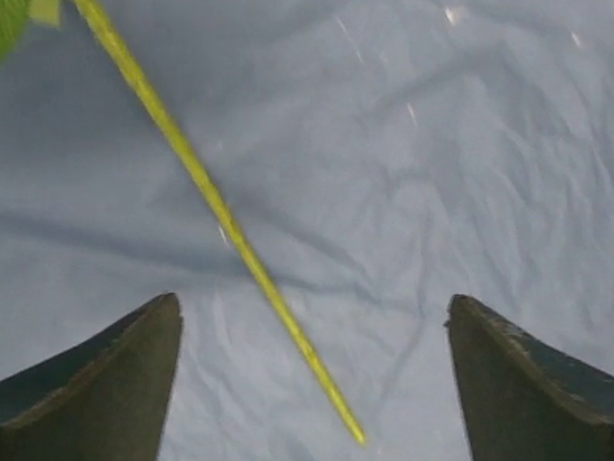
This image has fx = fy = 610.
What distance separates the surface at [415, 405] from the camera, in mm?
approximately 286 mm
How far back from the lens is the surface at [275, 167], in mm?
approximately 228 mm
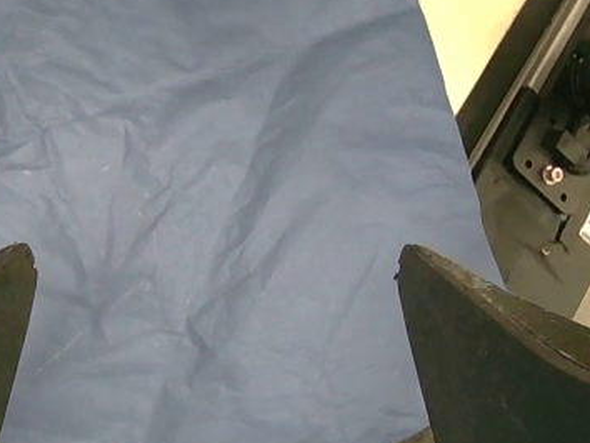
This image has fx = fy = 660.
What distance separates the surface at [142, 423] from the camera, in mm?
approximately 374 mm
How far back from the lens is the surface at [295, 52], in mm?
approximately 411 mm
